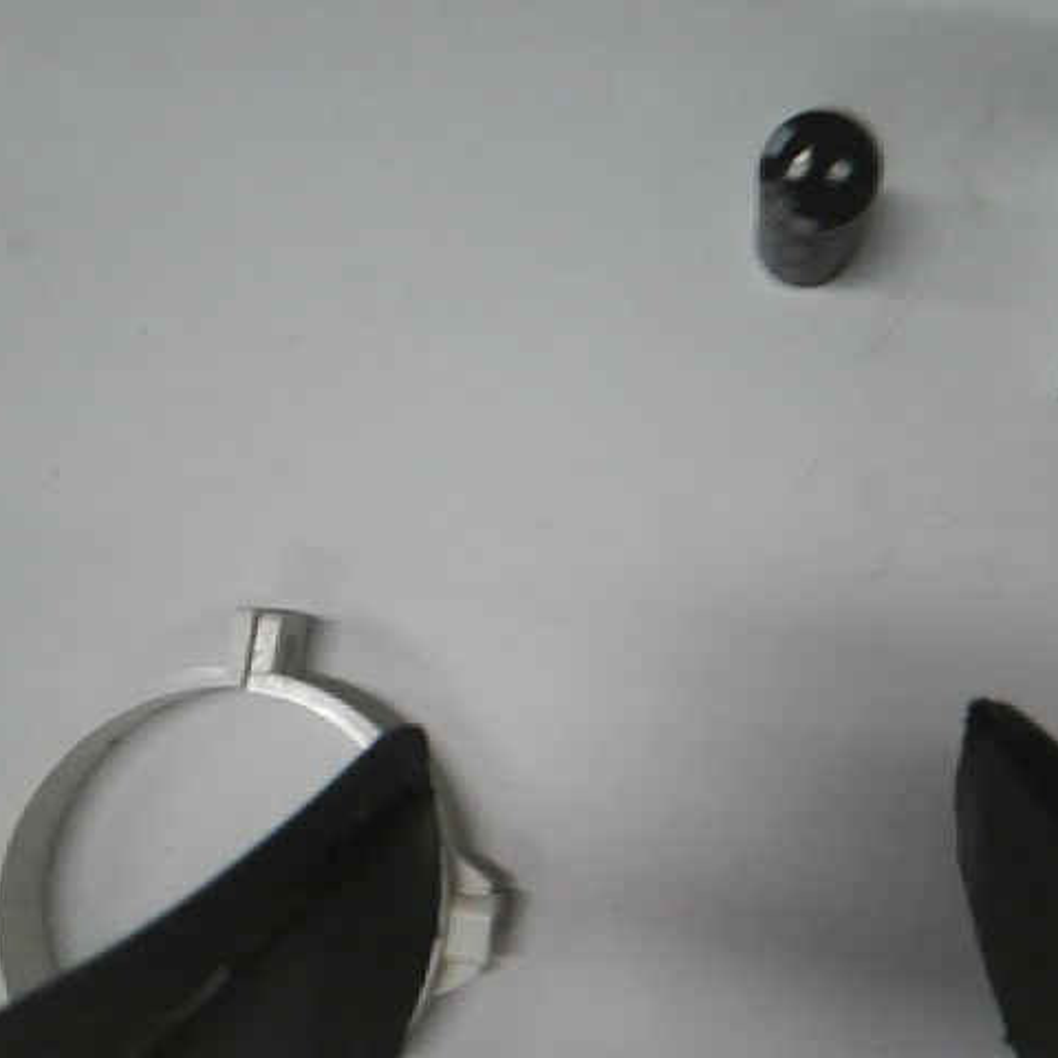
[request] Does the black cylindrical capacitor near 818,170 surpass 1 cm in width?
[reply] yes
[request] Say the depth of the black cylindrical capacitor near 818,170. I need it in centimetres. Digits only.
[reply] 26.3
